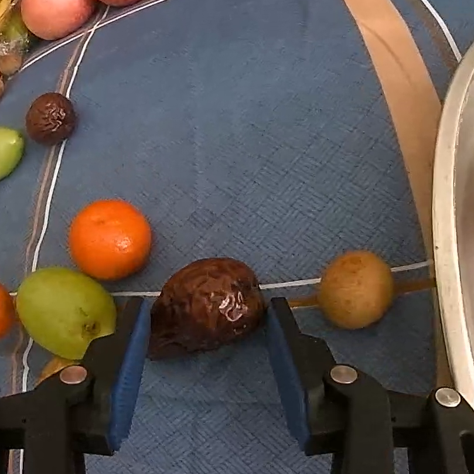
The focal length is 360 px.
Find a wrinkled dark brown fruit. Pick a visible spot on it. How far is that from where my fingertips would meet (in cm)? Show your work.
Where the fingertips would meet: pixel (206, 314), depth ≈ 12.9 cm
Wrinkled dark brown fruit: pixel (210, 305), depth ≈ 11.3 cm
Ahead = object depth - fingertip depth = 11.3 - 12.9 = -1.6 cm
Right of the fingertips ≈ 0.1 cm
Down from the fingertips ≈ -0.7 cm
Straight-line distance = √(ahead² + right² + down²) = √((-1.6)² + 0.1² + (-0.7)²) = 1.7 cm
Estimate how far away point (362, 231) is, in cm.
12.6
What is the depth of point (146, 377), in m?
0.137
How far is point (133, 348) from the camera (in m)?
0.091
